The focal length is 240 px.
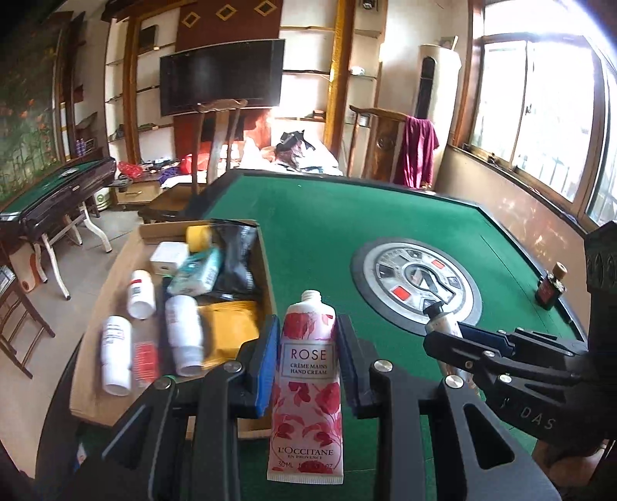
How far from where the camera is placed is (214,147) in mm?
929

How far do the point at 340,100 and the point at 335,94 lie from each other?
6.4 centimetres

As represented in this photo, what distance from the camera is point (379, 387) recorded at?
0.070 metres

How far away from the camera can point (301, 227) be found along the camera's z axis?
0.428 meters

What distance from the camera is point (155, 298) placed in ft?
0.797

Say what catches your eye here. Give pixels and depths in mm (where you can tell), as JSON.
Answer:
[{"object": "yellow pouch", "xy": [227, 331], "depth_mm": 202}, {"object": "black packet", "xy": [235, 262], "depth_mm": 265}, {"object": "pink rose hand cream tube", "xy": [308, 389], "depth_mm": 94}, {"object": "cardboard box", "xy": [262, 266], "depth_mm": 280}, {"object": "round metal panel", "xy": [416, 285], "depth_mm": 323}, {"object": "small dark red bottle", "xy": [550, 289]}]

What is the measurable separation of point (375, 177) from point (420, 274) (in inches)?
41.08

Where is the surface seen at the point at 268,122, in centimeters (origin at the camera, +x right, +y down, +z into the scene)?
(-36.1, -127.4, 191.4)

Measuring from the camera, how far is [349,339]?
9.7cm

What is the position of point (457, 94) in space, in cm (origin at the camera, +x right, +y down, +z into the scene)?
(128.4, -142.0, 135.1)

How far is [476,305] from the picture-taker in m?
0.297

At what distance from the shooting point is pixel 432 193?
2.217 ft

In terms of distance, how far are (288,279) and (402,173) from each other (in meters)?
1.144

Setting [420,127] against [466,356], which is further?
[420,127]

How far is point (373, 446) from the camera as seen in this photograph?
0.153m

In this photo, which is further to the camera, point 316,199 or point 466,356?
point 316,199

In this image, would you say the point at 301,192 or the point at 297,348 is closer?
the point at 297,348

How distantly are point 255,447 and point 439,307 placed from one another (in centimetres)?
18.4
